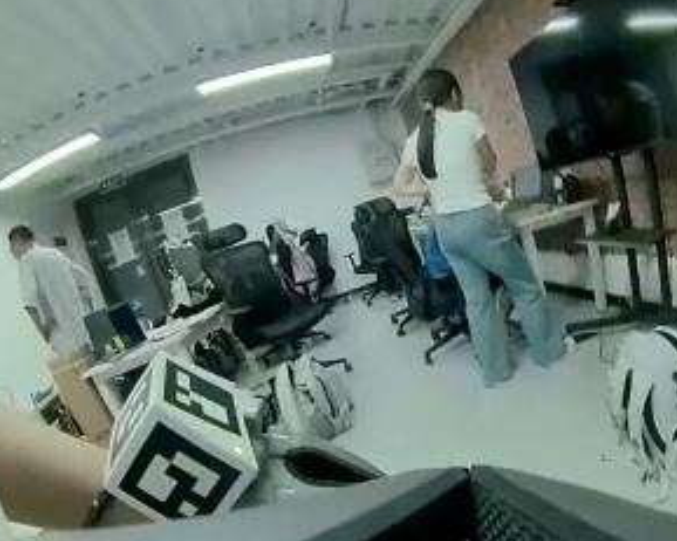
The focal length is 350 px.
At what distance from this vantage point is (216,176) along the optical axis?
4677mm

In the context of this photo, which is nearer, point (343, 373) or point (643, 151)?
point (643, 151)

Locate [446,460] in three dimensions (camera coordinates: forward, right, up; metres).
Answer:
(1.267, 0.392, -0.770)

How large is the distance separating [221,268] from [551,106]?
2.260 metres

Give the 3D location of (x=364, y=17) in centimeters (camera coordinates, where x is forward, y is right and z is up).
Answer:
(300.9, 8.8, 233.8)

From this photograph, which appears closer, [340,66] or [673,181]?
[673,181]

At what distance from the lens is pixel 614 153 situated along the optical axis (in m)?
1.161

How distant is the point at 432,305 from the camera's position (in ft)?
6.569

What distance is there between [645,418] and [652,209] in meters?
0.978

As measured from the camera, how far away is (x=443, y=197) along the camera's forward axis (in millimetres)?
1491

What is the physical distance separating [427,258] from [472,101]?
1.820 meters

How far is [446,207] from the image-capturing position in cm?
149.6

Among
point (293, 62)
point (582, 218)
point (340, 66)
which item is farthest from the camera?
point (340, 66)

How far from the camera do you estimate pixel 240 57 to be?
3.156 meters

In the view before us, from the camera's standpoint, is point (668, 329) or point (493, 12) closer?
point (668, 329)

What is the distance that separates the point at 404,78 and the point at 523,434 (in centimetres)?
417.1

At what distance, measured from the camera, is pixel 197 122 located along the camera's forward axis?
428.4 cm

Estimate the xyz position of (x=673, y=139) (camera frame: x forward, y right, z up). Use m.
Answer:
(0.847, 1.134, 0.516)

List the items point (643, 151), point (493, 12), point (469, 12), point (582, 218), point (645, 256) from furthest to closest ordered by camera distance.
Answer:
point (469, 12)
point (493, 12)
point (582, 218)
point (645, 256)
point (643, 151)

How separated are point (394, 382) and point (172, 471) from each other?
6.627 ft

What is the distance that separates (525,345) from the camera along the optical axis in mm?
1837

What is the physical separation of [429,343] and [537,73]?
1.855 m

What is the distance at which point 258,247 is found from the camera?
269.9 cm
